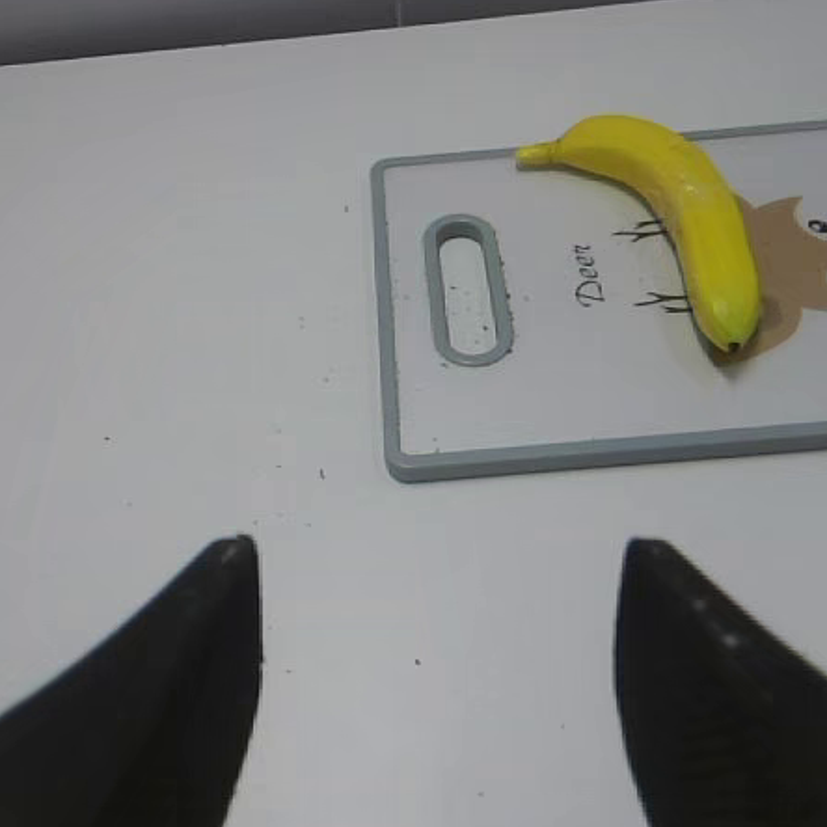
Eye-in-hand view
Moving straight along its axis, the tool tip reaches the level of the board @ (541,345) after 0.320m.
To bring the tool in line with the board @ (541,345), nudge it right.
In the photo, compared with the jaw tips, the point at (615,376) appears higher.
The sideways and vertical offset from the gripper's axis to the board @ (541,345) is 0.055m to the right and 0.074m down.
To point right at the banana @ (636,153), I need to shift 0.111m to the right and 0.007m up.
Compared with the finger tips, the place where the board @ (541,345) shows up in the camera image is higher.
